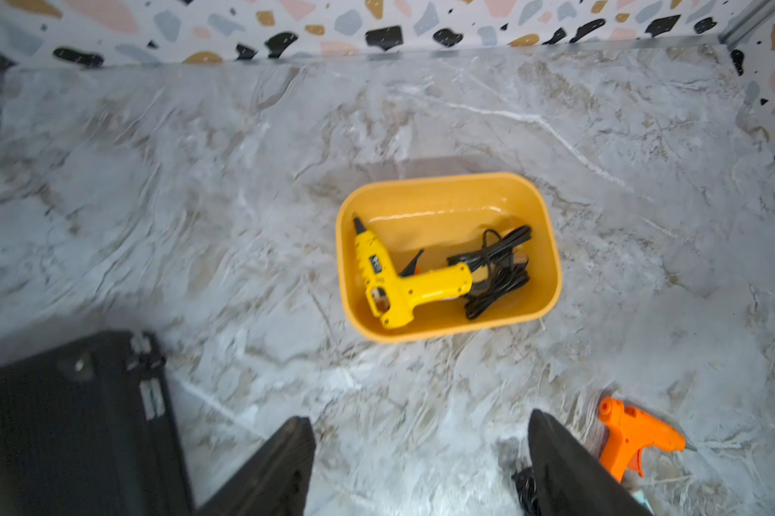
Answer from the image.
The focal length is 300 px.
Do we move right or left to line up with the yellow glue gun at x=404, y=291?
Left, no doubt.
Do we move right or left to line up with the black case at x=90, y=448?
Left, no doubt.
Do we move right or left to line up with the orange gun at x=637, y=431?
Right, no doubt.
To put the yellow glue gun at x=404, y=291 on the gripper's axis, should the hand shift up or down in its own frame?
It's down in the gripper's frame.
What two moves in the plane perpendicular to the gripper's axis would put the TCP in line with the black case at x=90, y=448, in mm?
The sideways and vertical offset from the gripper's axis to the black case at x=90, y=448 is 277 mm to the left and 155 mm down.
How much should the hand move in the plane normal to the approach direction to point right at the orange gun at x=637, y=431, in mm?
Go 257 mm to the right and 241 mm down.
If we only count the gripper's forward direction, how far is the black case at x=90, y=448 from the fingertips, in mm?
I'd say 94 mm.
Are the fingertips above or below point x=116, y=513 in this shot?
The fingertips appear above point x=116, y=513 in the shot.
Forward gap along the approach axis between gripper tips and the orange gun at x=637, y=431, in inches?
Roughly 6.6 in ahead of the tips.
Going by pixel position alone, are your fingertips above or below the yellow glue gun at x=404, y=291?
In the image, the fingertips are below the yellow glue gun at x=404, y=291.
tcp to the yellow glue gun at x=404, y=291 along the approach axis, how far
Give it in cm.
Estimated 21.0 cm.
